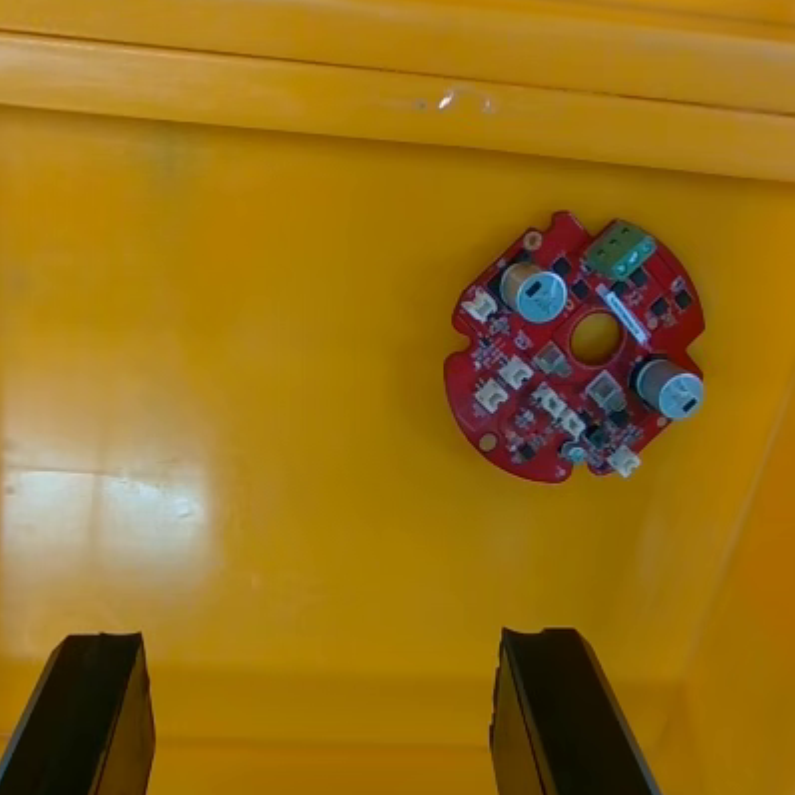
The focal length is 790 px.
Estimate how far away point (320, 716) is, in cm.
32.7
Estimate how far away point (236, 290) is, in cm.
25.5
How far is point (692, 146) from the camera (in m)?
0.179
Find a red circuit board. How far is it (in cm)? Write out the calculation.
Position in the image: (666, 302)
Endpoints: (475, 447), (670, 253)
Size in the image = √((670 - 475)² + (447 - 253)²) = 275 px
Actual size ≈ 9.0 cm
Distance = focal length · actual size / size in the image = 790 · 9.0 / 275 = 25.9 cm
